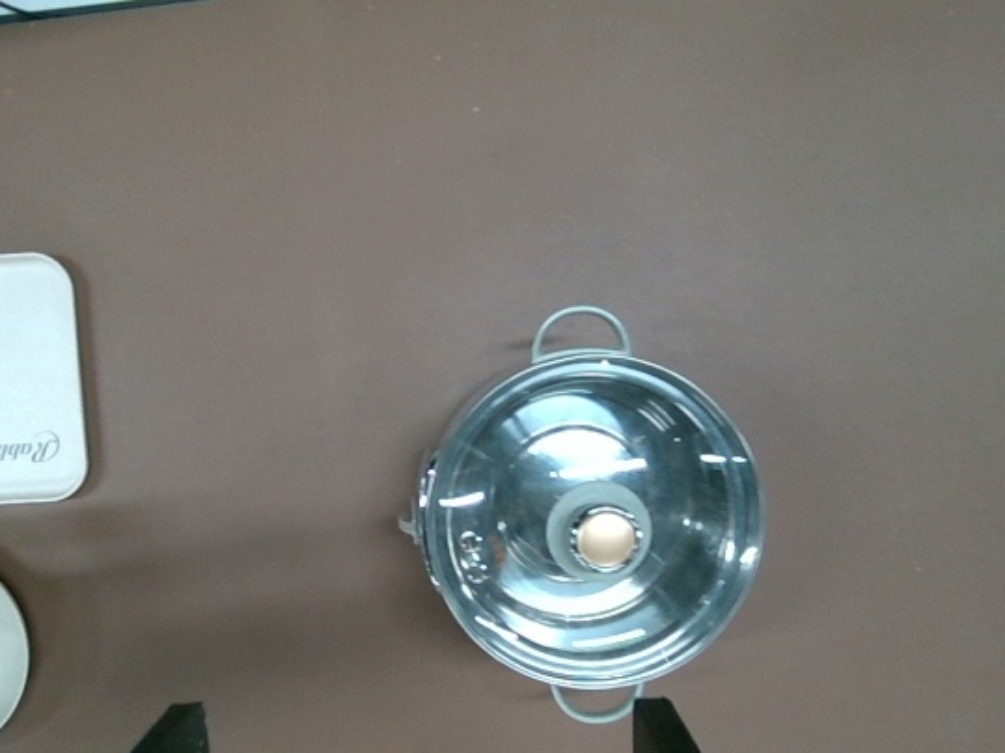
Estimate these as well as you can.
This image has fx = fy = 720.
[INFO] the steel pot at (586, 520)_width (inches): 9.7
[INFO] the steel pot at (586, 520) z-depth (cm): 46.5
